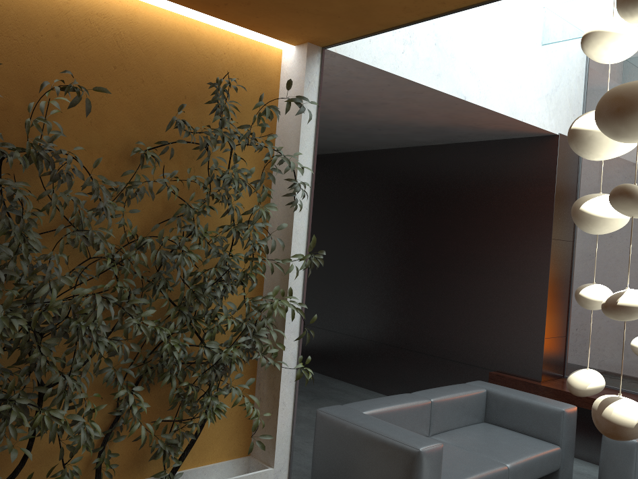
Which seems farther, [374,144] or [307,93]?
[374,144]

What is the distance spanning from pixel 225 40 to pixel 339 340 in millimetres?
5057

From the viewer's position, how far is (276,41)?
3.88 meters

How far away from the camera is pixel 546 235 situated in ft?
19.0

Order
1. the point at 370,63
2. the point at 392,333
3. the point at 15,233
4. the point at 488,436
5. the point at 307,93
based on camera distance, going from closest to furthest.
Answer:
the point at 15,233, the point at 307,93, the point at 370,63, the point at 488,436, the point at 392,333

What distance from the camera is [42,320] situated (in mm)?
2767

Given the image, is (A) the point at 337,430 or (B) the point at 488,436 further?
(B) the point at 488,436

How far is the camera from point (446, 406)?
4.67 meters

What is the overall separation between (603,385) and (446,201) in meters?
5.49

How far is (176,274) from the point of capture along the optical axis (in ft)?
11.2

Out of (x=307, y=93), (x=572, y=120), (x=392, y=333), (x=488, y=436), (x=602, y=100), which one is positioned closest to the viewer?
(x=602, y=100)

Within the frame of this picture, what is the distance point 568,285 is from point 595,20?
2.53 meters

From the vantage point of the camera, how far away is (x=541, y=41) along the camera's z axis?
5.46m

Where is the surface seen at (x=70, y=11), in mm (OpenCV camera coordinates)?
(-1230, -1128, 2958)

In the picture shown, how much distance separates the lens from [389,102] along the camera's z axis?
5023 mm

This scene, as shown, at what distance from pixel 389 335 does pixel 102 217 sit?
193 inches

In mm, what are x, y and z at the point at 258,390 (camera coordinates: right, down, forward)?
(-384, 954, 3802)

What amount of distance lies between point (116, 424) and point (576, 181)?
4.91 meters

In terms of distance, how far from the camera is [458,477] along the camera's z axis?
374cm

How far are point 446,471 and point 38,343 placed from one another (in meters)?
2.60

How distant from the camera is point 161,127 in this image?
3.31 m

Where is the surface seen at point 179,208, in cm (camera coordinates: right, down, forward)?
(-72, -16, 311)
